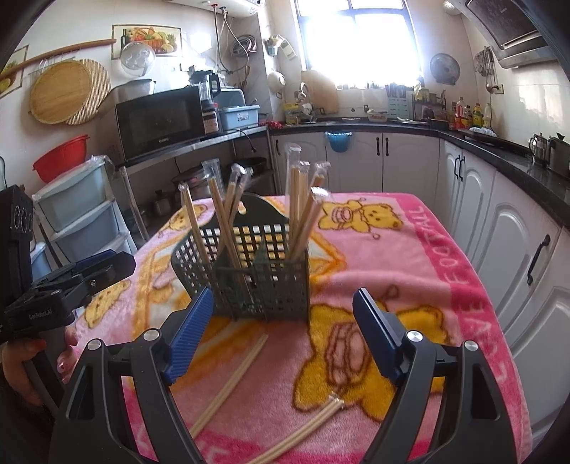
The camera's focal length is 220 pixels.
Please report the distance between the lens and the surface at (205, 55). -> 122.4 cm.
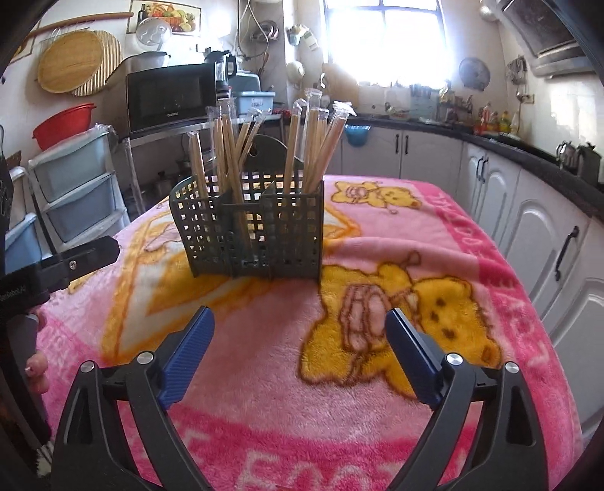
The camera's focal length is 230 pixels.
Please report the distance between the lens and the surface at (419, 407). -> 13.0 cm.
